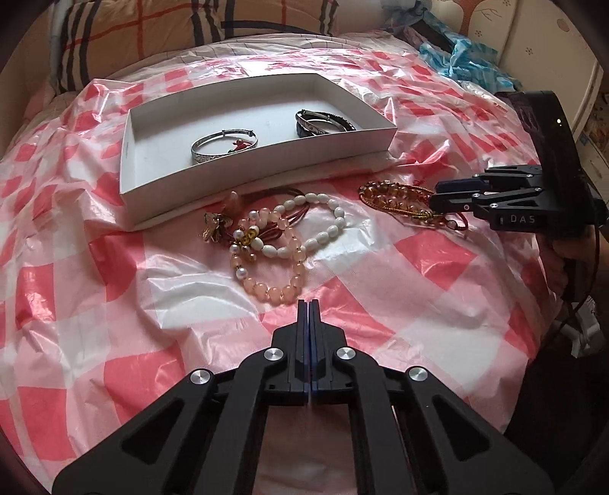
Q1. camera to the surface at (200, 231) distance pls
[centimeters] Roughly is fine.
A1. 16 cm

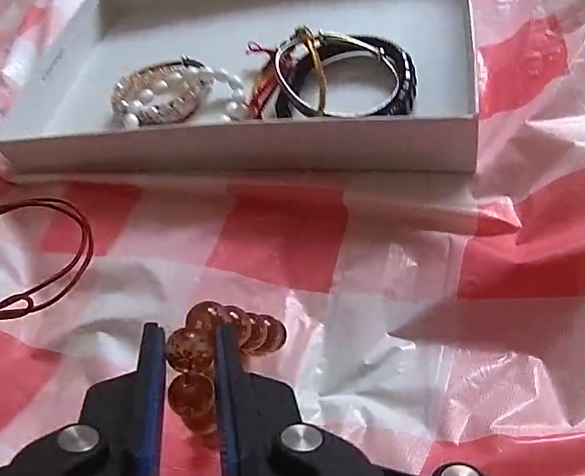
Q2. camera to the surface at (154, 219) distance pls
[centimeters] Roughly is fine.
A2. 25 cm

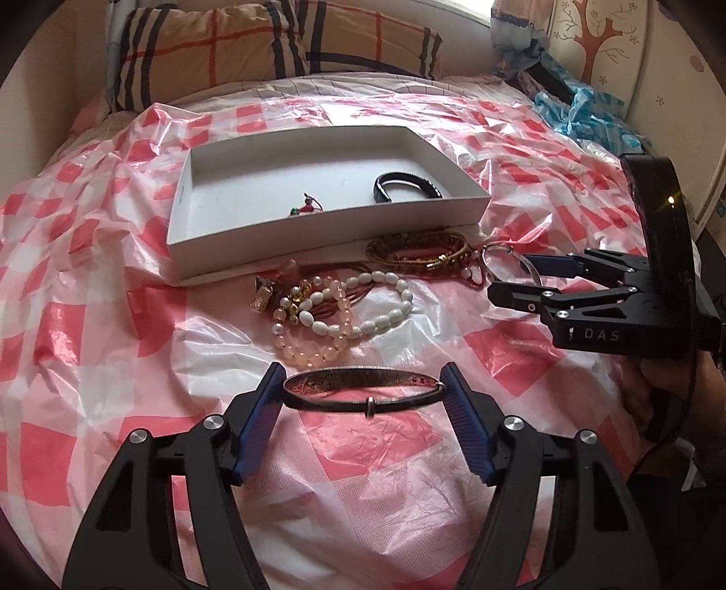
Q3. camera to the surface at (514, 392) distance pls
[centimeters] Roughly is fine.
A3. 13 cm

